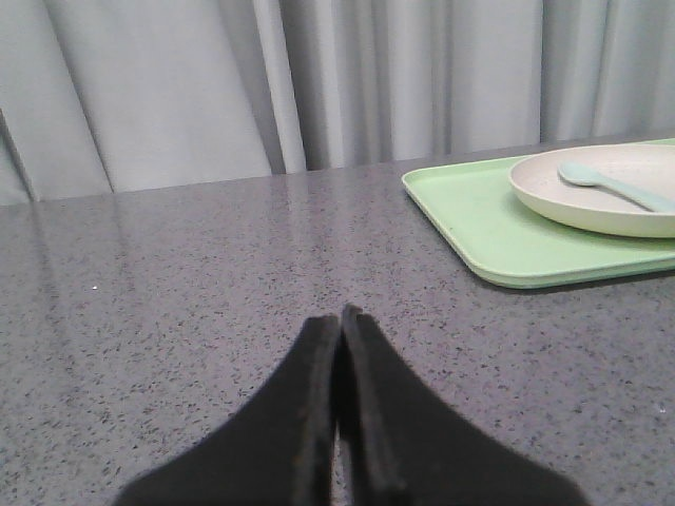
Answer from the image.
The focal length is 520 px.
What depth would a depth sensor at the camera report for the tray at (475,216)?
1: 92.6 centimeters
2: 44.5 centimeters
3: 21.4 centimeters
2
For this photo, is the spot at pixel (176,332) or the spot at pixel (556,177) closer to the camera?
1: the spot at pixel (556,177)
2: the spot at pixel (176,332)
2
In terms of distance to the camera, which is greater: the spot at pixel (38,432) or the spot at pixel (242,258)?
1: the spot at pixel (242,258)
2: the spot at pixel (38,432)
1
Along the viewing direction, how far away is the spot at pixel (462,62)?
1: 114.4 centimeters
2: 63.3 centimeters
2
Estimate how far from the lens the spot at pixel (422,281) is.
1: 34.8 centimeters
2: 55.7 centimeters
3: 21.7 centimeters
1
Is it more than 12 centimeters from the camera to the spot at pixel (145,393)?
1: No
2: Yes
2
